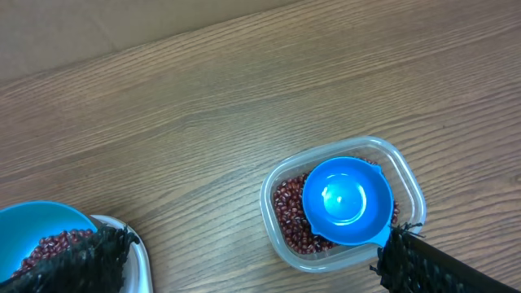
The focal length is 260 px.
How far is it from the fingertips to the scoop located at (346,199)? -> Estimated at 22.0 centimeters.
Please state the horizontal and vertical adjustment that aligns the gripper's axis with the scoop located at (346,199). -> You'd move 9.6 centimeters right and 10.4 centimeters down.
